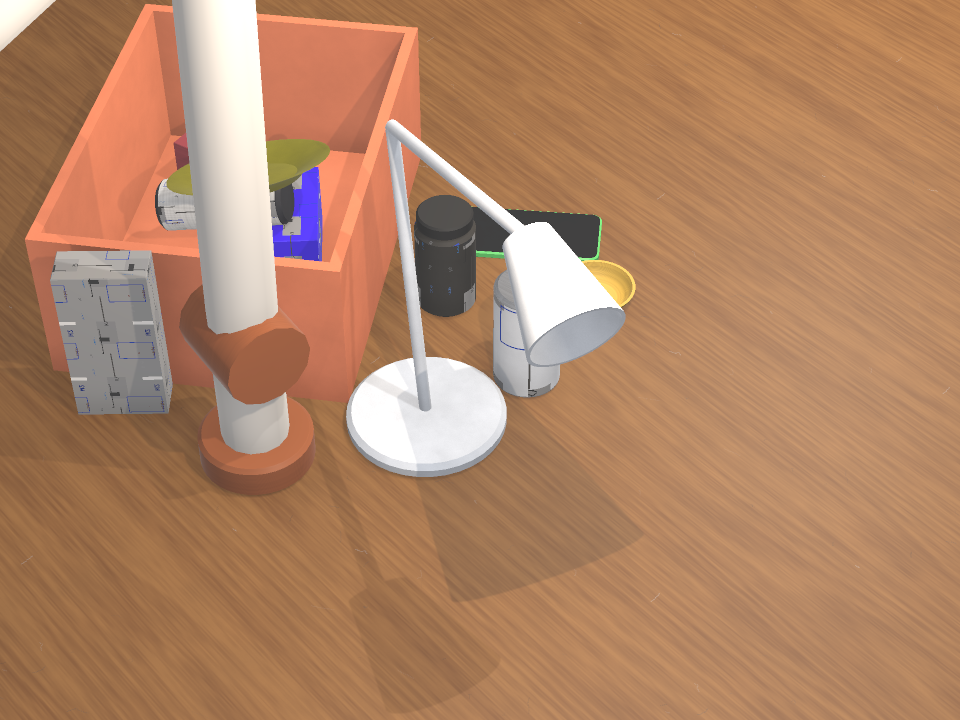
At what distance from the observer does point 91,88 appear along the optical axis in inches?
87.30

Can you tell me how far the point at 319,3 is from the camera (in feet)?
7.699

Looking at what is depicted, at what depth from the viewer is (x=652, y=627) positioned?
164.0 cm

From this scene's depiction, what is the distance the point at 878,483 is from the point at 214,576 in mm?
620

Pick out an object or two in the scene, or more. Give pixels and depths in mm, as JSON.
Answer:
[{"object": "box", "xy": [112, 331], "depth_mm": 1752}]

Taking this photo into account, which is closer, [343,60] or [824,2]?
[343,60]

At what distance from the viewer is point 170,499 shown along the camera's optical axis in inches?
68.85

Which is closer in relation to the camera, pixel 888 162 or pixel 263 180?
pixel 263 180

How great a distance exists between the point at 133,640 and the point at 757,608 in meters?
0.545

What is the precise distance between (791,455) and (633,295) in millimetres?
266

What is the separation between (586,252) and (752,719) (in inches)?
23.62

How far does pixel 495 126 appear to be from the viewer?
2163 millimetres

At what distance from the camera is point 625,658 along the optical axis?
5.302 ft

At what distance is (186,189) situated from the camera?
6.063 feet

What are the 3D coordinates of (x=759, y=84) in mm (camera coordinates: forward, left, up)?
(2221, -330, 325)

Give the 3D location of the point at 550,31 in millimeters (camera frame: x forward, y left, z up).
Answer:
(2302, -86, 402)

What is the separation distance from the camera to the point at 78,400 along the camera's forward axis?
5.953ft

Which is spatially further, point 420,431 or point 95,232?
point 95,232
